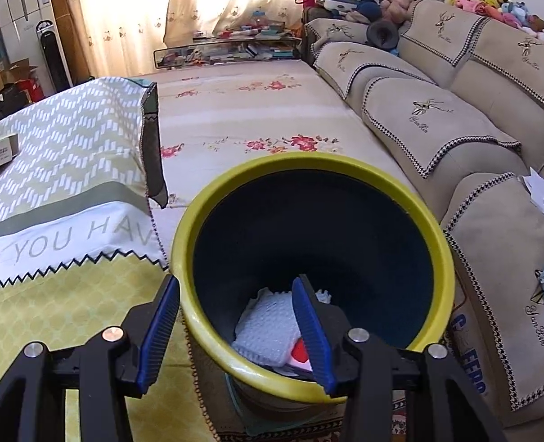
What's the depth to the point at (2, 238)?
I'd estimate 14.0 cm.
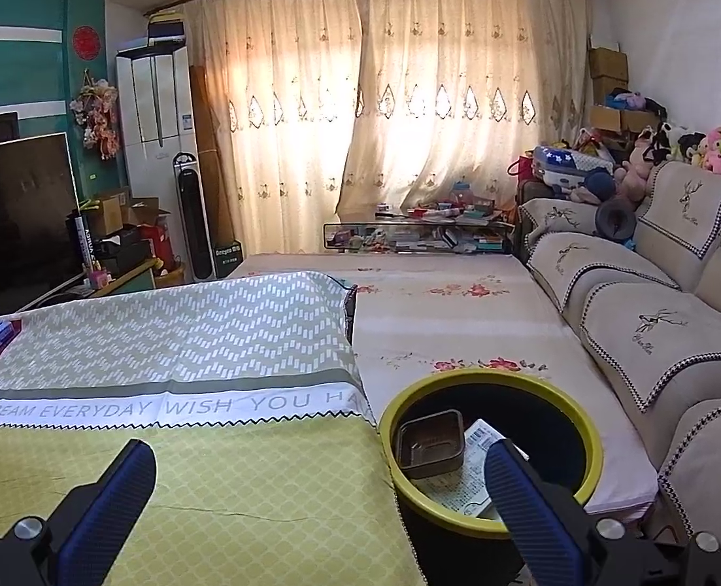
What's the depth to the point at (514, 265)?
I'd estimate 229.9 cm.
